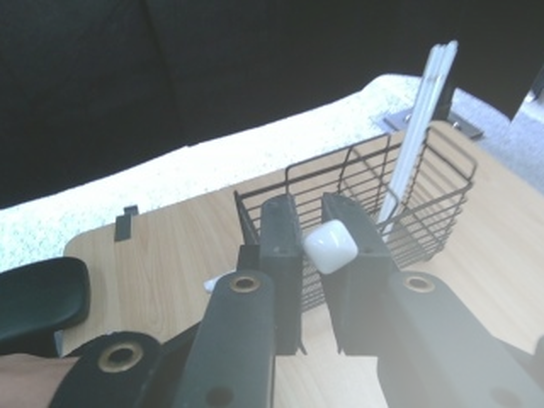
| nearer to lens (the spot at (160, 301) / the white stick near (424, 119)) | The white stick near (424, 119) |
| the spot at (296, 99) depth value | 1.5 m |
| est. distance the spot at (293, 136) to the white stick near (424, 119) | 1.3 m |
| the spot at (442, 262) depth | 0.4 m |
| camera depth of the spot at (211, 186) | 1.5 m |
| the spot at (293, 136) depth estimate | 1.6 m |
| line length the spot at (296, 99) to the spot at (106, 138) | 0.7 m |
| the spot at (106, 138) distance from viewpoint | 1.2 m |
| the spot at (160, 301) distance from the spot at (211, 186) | 1.1 m |
